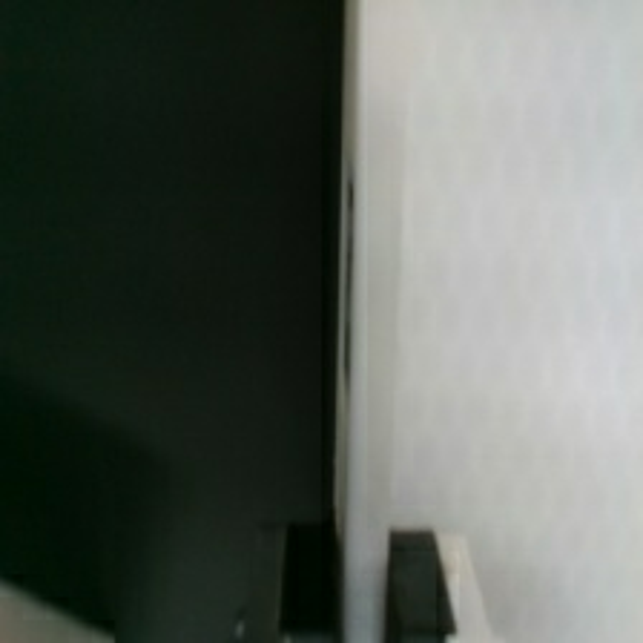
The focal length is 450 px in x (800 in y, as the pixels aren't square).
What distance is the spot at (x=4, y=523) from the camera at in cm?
12.3 cm

